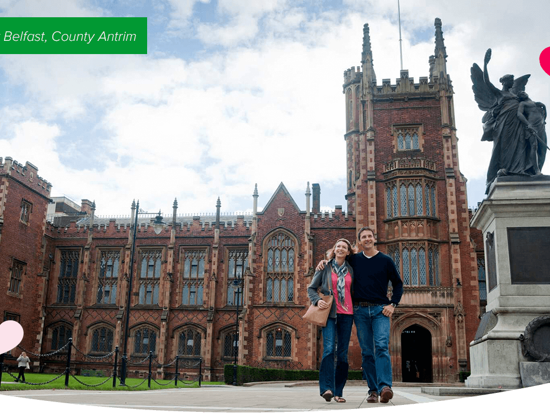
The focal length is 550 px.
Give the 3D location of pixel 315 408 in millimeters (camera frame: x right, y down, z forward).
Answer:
(301, 1500, 4083)

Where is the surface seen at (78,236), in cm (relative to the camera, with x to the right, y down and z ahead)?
(-1329, 204, 3630)

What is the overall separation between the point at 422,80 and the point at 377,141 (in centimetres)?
449

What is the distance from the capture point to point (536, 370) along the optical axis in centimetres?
746

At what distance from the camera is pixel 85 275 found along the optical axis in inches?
1375

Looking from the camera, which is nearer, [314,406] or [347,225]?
[314,406]

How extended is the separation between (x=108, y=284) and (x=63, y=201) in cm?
1525

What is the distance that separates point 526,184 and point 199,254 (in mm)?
28102

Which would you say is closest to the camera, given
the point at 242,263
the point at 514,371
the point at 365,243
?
the point at 365,243

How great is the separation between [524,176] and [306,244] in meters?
22.3

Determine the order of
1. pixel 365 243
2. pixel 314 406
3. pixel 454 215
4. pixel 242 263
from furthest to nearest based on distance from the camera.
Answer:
pixel 242 263 → pixel 454 215 → pixel 365 243 → pixel 314 406

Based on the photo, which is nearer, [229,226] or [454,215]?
[454,215]

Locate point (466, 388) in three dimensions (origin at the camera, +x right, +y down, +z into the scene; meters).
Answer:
(2.54, 2.42, 7.42)

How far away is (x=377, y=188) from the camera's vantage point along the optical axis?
29.9m

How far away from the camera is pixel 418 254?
92.8 feet

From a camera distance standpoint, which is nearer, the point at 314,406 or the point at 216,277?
the point at 314,406

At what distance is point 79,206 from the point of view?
48377 mm

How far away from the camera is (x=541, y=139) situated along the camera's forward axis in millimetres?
8608

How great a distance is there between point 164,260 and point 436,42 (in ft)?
68.5

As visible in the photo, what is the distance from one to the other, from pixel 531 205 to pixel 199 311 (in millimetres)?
27328

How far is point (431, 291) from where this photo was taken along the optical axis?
27664 millimetres

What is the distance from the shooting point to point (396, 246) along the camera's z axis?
2862cm

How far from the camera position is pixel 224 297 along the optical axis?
33625mm
